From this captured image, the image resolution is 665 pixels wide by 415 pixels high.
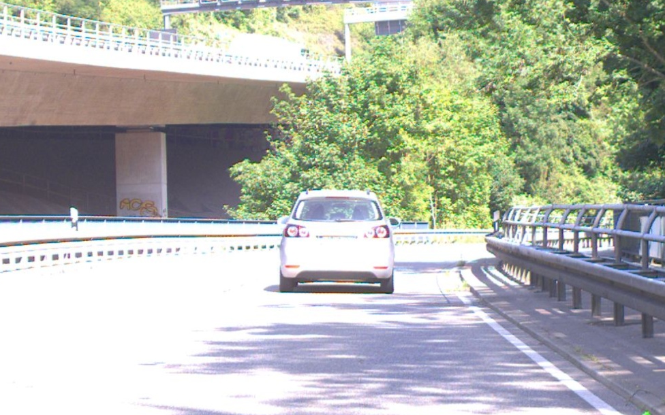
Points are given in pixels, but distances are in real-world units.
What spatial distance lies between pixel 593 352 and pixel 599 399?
141 inches

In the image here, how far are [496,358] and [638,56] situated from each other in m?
27.4

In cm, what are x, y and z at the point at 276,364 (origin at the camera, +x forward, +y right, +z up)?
(1961, -47, -132)

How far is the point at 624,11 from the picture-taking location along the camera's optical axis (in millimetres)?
45736

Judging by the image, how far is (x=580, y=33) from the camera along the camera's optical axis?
44.5 m

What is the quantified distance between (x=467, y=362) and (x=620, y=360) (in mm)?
1561

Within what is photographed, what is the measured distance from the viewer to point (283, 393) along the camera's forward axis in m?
16.8

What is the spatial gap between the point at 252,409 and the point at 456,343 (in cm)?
678

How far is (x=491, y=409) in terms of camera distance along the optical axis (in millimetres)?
15788

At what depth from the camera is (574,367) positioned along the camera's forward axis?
1916cm

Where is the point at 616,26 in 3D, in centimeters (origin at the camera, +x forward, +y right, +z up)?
(4612, 562, 357)

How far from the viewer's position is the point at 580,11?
143ft

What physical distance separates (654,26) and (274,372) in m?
27.8

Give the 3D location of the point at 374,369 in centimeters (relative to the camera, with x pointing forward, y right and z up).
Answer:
(1911, 34, -132)

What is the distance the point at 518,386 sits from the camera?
1765 centimetres

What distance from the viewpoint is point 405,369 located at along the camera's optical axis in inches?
756

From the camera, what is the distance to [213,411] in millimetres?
15436
